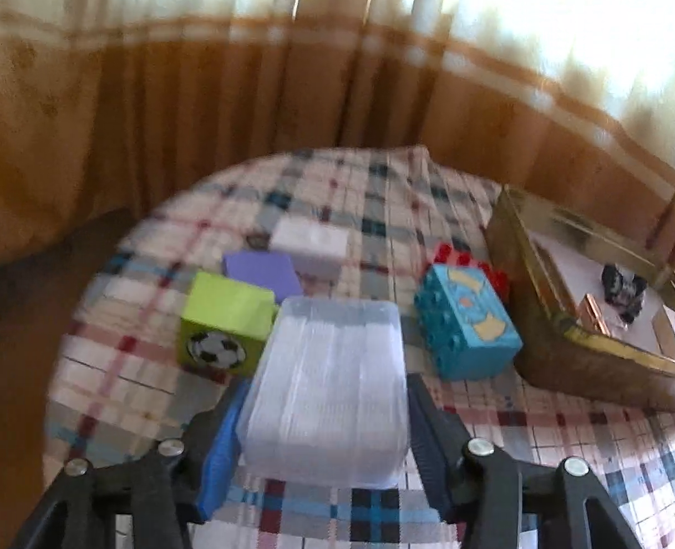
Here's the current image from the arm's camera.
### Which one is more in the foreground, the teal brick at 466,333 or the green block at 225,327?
The green block

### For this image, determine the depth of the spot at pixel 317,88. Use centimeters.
59.9 cm

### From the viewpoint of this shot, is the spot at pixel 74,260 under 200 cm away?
Yes

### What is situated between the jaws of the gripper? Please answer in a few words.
A translucent, whitish plastic box

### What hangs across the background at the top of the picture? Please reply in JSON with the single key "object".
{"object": "curtain"}

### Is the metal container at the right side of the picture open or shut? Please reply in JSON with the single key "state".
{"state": "open"}

